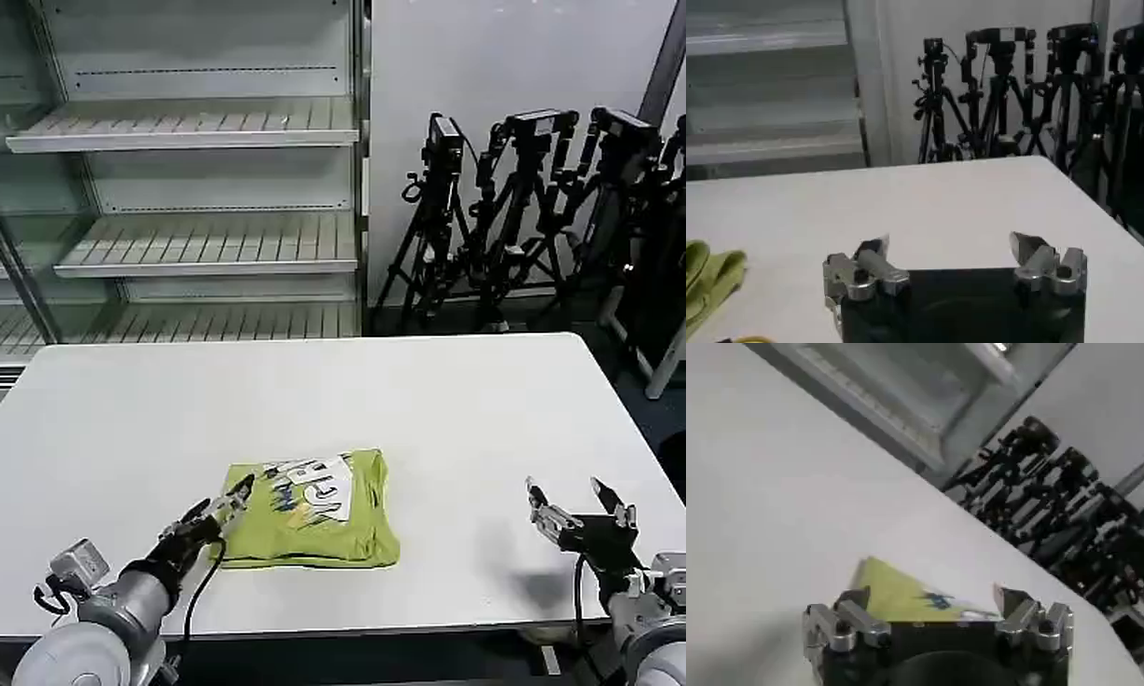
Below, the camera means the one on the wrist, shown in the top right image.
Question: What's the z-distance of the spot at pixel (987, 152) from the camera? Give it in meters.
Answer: 1.217 m

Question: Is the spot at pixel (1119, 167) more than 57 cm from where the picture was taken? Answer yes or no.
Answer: yes

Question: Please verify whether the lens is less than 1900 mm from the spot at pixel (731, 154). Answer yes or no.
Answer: yes

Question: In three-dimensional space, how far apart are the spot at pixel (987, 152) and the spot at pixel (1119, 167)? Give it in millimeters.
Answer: 521 mm

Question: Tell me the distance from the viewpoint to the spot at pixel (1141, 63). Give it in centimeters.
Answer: 113.7 cm

